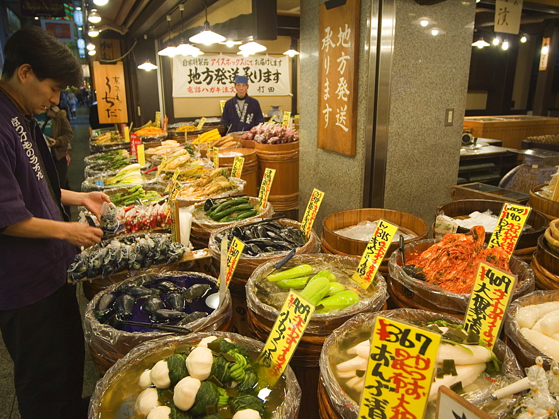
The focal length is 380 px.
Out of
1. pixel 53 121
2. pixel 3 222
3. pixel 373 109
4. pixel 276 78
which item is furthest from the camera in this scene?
pixel 276 78

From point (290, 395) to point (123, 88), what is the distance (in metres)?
13.9

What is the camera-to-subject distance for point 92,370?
341 cm

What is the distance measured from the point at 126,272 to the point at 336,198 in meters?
2.47

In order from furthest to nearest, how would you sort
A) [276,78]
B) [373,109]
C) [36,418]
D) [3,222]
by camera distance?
[276,78], [373,109], [36,418], [3,222]

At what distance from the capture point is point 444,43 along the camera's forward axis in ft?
12.1

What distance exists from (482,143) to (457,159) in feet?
13.5

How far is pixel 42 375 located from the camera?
2.25 metres

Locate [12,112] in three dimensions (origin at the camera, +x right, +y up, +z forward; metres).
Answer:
(-1.40, 0.51, 2.05)

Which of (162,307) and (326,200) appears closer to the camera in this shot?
(162,307)

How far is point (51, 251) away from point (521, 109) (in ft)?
61.8

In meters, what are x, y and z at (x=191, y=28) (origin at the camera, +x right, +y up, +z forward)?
(-2.34, 4.86, 10.35)

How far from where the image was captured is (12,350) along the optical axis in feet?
7.23

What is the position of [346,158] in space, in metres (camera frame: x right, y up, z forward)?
(0.69, 0.53, 3.95)

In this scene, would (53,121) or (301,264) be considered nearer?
(301,264)

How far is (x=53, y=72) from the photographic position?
6.64 feet

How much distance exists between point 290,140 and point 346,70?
7.81 feet

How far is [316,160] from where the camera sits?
448 centimetres

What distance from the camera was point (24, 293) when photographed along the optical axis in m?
2.11

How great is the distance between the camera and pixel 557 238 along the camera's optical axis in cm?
216

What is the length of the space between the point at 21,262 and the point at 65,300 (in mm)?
402

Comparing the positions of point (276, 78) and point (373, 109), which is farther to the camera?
point (276, 78)

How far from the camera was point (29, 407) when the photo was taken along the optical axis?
226 centimetres
